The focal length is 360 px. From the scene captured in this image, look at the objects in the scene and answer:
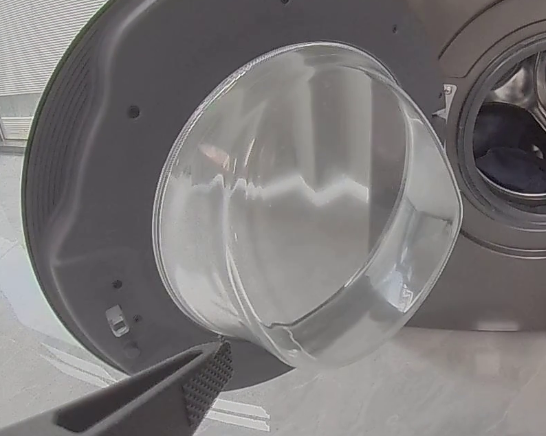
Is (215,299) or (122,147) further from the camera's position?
(215,299)

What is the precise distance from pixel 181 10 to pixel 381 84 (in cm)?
17.5

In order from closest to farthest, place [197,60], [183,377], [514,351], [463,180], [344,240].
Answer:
1. [183,377]
2. [197,60]
3. [344,240]
4. [463,180]
5. [514,351]

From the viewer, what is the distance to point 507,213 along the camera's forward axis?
0.493 metres

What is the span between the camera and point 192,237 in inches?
10.43

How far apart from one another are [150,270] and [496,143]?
767mm

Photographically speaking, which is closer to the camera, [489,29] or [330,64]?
[330,64]

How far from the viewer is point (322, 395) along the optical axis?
0.651m

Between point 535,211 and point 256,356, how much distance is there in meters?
0.486

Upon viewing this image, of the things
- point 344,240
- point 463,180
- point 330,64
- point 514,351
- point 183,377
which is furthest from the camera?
point 514,351

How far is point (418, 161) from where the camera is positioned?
32.4 centimetres

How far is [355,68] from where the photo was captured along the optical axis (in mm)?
274

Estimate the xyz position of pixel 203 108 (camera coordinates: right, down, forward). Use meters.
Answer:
(-0.049, -0.072, 0.239)

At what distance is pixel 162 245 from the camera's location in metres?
0.267

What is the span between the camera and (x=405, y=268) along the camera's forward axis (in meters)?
0.362

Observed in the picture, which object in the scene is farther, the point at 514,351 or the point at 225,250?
the point at 514,351

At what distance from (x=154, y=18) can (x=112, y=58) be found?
0.033 meters

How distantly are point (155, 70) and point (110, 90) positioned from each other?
29mm

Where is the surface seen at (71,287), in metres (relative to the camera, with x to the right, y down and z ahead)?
(-0.139, 0.049, 0.243)

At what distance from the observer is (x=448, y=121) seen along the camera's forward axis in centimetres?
44.7

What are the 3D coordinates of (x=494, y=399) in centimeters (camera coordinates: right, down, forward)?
(38.2, 36.0, 54.8)

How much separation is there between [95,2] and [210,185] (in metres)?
1.383

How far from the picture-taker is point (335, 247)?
352 mm
